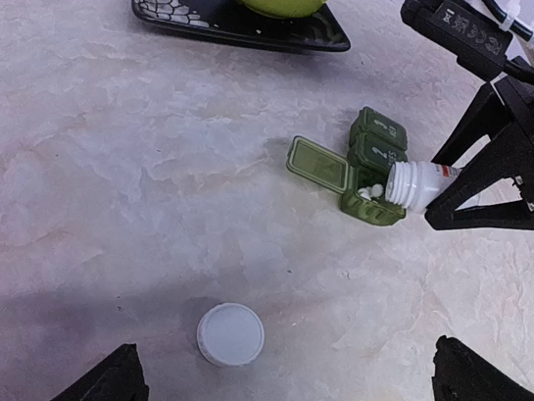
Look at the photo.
### If the bottle cap at [230, 334] is nudged a bit to the left in the camera view, does the horizontal gap between it and the white pill bottle at [415, 183] shrink?
[a] yes
[b] no
b

### In a top-to-bottom list of what's in the photo, would the bottle cap at [230, 334] be placed after the white pill bottle at [415, 183]?
[a] no
[b] yes
b

### If the gripper moved sideways into the white pill bottle at [415, 183], which side of the gripper, left or right, would lead into the contact, as the camera sees it?
[a] left
[b] right
b

### If a scanner read this picture from top to bottom, which of the bottle cap at [230, 334] or the white pill bottle at [415, 183] would get scanned first?
[a] the white pill bottle
[b] the bottle cap
a

### To move the black tray at [166, 2] off the picture by the shortest route, should it be slid left or right?
[a] right
[b] left
b

